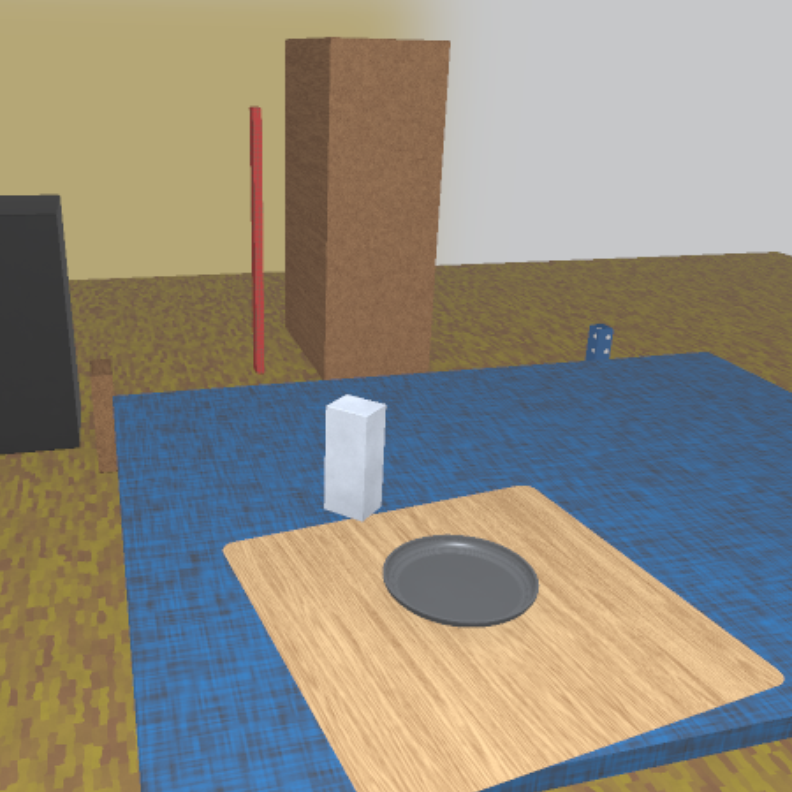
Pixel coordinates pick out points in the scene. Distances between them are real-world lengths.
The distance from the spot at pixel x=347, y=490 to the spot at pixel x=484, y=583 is 21 centimeters.
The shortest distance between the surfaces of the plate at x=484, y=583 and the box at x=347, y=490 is 9 centimeters.
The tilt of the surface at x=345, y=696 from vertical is 90 deg.
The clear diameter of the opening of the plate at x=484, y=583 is 16 centimeters.
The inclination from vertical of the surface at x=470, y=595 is 90 deg.
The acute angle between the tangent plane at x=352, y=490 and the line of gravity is 0 deg.
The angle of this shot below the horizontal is 22 deg.
